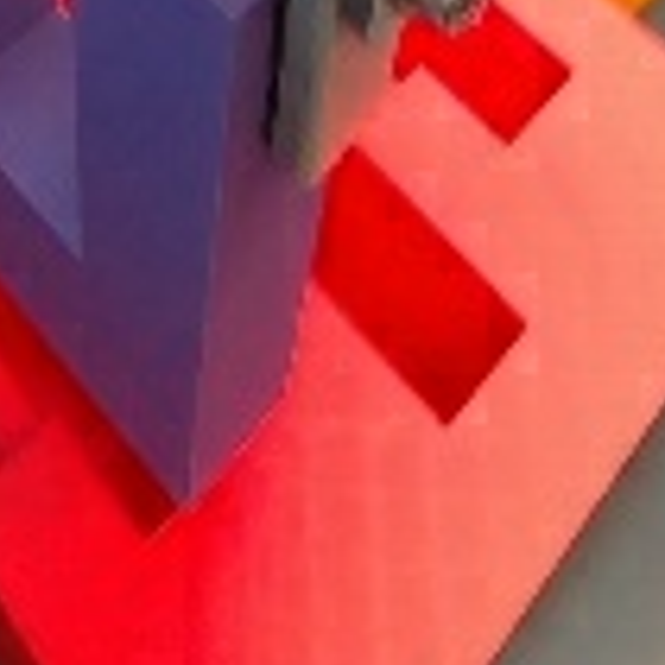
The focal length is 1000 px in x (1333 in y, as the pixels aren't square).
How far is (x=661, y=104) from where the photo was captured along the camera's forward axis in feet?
1.00

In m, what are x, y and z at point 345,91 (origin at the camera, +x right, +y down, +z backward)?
(0.001, -0.023, -0.129)

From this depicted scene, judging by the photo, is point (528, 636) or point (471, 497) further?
point (528, 636)

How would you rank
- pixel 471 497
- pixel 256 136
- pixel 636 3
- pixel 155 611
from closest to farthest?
pixel 256 136
pixel 155 611
pixel 471 497
pixel 636 3

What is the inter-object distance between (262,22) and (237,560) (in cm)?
11.7

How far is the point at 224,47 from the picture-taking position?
12.0cm

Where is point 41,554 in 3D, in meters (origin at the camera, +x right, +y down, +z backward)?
(-0.063, 0.036, -0.210)

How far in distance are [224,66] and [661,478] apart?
0.23 m

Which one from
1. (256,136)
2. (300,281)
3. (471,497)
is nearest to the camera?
(256,136)

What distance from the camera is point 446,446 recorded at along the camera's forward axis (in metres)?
0.24

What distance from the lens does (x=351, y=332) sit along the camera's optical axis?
25.0 cm

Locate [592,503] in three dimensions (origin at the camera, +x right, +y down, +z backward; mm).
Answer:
(58, 29, -243)

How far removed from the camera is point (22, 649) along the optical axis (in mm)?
208

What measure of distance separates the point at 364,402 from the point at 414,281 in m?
0.05

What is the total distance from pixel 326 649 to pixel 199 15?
0.405 ft

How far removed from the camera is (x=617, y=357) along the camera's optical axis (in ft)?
0.86

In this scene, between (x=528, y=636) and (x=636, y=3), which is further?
(x=636, y=3)

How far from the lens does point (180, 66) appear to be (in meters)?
0.13

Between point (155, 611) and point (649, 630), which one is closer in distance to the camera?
point (155, 611)

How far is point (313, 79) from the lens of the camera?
0.12 metres

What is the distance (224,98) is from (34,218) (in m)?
0.07

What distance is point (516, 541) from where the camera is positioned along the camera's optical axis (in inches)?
9.22
